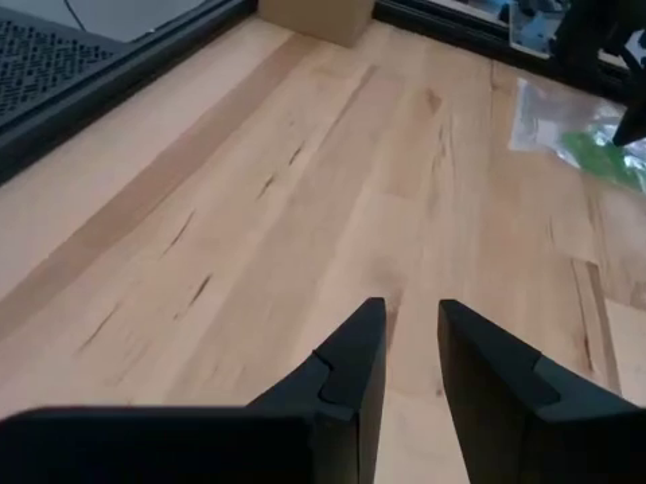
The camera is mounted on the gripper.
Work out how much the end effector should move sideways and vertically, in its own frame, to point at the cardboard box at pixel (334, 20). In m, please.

0.053 m to the left; 0.121 m up

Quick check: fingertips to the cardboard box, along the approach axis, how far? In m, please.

~0.403 m

